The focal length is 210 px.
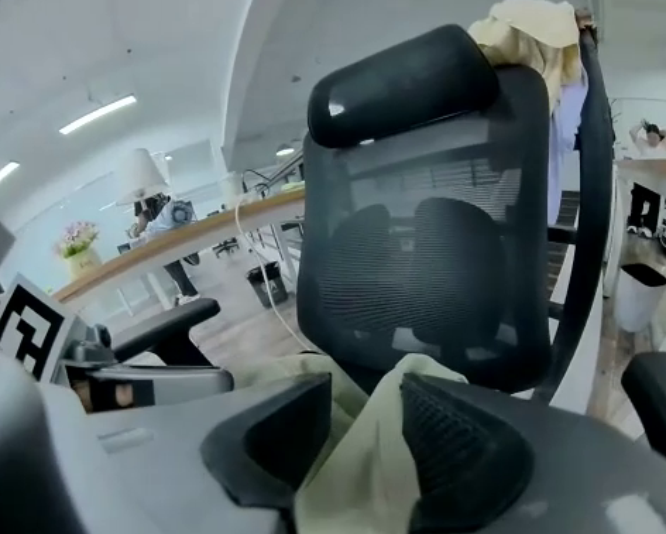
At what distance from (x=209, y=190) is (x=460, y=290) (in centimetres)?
478.0

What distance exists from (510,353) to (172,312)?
0.526 m

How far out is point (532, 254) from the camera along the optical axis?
20.1 cm

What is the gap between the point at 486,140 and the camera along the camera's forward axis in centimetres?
24.5

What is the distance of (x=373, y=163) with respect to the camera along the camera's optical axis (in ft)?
1.218

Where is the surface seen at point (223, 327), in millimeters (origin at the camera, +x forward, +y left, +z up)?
(1709, 938, -502)

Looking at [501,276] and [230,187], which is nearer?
[501,276]

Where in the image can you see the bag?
[357,502]

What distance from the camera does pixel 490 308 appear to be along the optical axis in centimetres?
23.9

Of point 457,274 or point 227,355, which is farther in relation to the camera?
point 227,355

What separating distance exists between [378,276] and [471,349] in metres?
0.188

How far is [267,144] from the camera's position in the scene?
502.7 centimetres

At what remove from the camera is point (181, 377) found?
0.125 m

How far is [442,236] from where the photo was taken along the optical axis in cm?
28.9

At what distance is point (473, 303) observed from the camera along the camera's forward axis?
0.836ft

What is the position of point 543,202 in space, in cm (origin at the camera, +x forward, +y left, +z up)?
(19.4, -27.5, 8.8)

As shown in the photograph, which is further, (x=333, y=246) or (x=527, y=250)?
(x=333, y=246)

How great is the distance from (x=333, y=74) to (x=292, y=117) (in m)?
5.090
